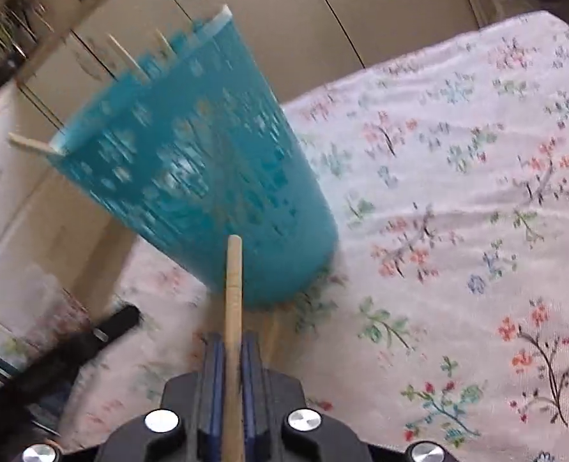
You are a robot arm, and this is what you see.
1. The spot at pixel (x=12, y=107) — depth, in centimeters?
~117.0 centimeters.
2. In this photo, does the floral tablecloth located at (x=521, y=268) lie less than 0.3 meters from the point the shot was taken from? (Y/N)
Y.
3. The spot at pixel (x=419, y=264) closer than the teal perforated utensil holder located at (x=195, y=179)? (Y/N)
N.
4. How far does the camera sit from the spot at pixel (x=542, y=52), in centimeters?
~26.6 centimeters.
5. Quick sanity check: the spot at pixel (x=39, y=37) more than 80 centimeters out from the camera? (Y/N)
Y.
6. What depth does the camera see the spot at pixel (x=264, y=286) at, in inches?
~9.4 inches.
